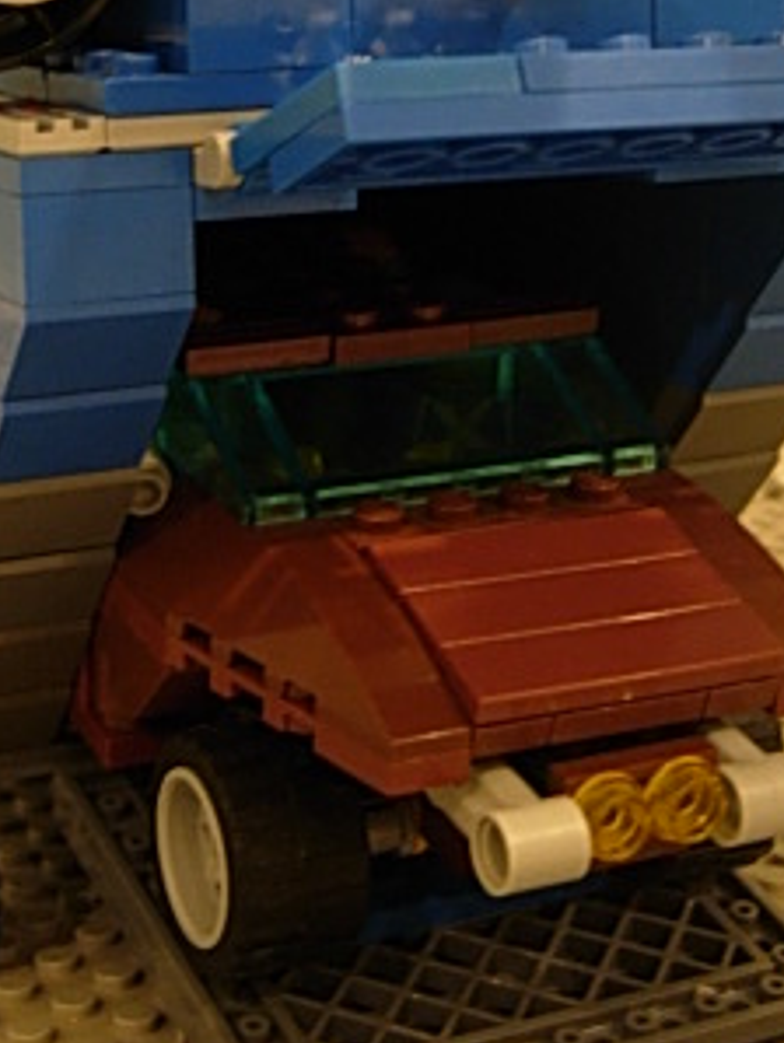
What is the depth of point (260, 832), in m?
0.226
